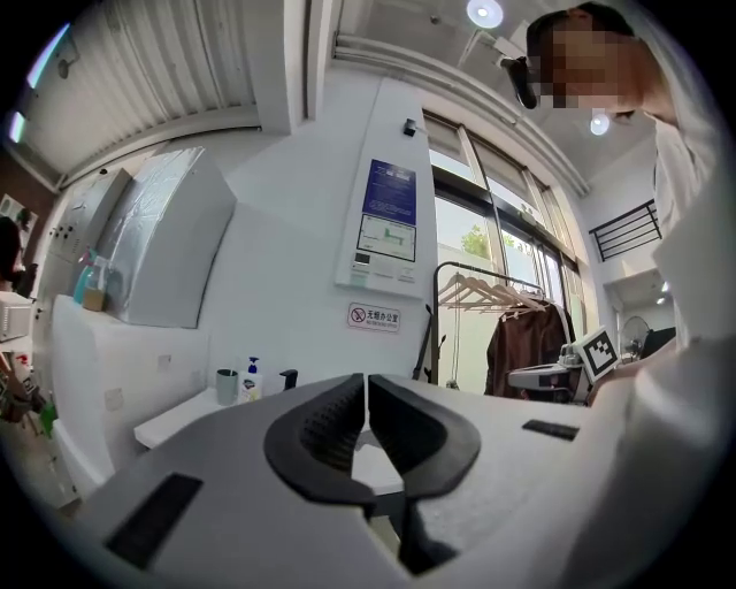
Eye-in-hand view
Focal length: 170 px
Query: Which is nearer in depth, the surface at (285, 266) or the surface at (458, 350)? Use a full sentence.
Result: Checking the surface at (285, 266) against the surface at (458, 350), the one with less depth is the surface at (285, 266).
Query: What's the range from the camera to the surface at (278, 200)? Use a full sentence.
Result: From where the picture was taken, the surface at (278, 200) is about 81.2 centimetres away.
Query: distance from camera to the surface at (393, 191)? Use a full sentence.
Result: The camera is separated from the surface at (393, 191) by 93.8 centimetres.
